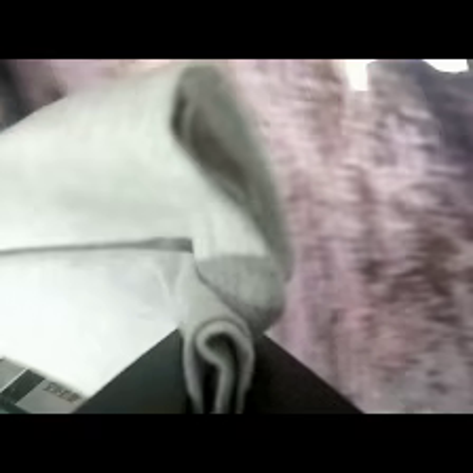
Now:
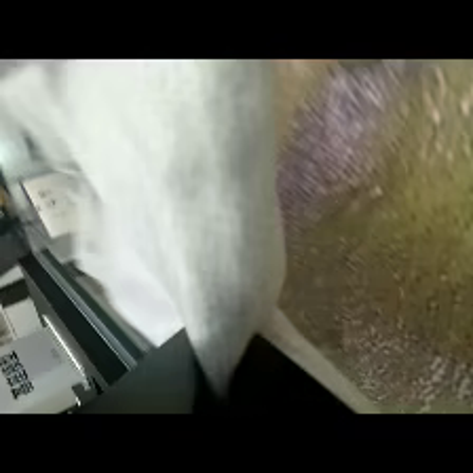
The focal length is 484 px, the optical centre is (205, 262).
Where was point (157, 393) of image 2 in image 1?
on the gripper
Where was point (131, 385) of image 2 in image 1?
on the gripper
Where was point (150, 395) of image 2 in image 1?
on the gripper
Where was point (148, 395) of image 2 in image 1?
on the gripper
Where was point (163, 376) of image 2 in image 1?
on the gripper
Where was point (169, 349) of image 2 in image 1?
on the gripper
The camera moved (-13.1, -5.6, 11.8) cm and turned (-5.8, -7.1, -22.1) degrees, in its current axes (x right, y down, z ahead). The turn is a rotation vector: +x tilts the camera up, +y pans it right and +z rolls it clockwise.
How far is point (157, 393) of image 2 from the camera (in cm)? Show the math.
Match in image 1: it moves with the camera, so can't triangulate
Estimated depth ~ 10.6 cm
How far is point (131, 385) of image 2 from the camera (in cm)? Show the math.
Match in image 1: it moves with the camera, so can't triangulate
Estimated depth ~ 11.0 cm
